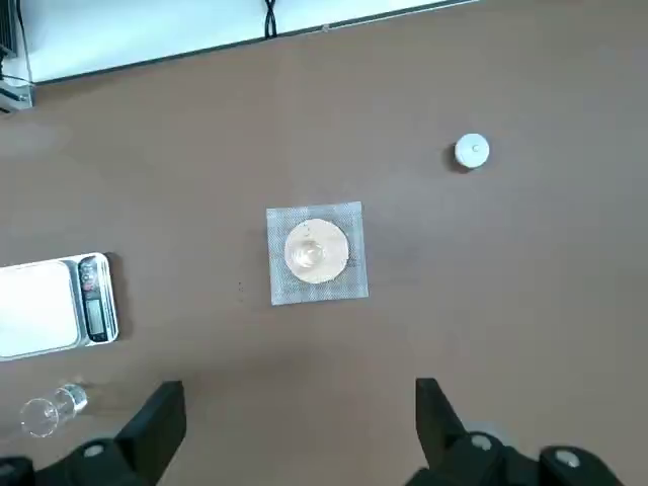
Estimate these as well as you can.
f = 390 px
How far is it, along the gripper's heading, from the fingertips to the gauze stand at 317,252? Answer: Approximately 35.2 centimeters
